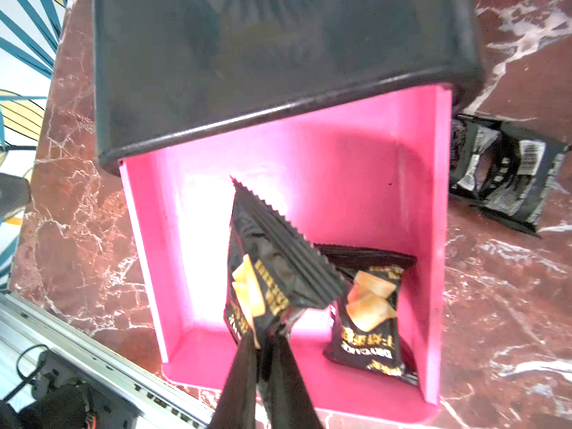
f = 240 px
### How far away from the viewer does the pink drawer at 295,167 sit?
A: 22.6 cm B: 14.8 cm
B: 14.8 cm

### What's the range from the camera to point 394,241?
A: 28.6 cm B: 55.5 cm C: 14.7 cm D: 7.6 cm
C: 14.7 cm

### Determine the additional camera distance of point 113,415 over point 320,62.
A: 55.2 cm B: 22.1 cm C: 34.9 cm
B: 22.1 cm

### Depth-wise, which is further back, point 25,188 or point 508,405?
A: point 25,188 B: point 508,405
B: point 508,405

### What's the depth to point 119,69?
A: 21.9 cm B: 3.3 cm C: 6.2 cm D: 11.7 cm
D: 11.7 cm

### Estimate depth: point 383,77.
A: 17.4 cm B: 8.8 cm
B: 8.8 cm

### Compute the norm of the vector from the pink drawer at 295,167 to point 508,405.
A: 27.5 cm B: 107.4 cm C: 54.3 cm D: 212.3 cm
A: 27.5 cm

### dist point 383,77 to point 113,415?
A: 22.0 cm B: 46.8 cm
B: 46.8 cm

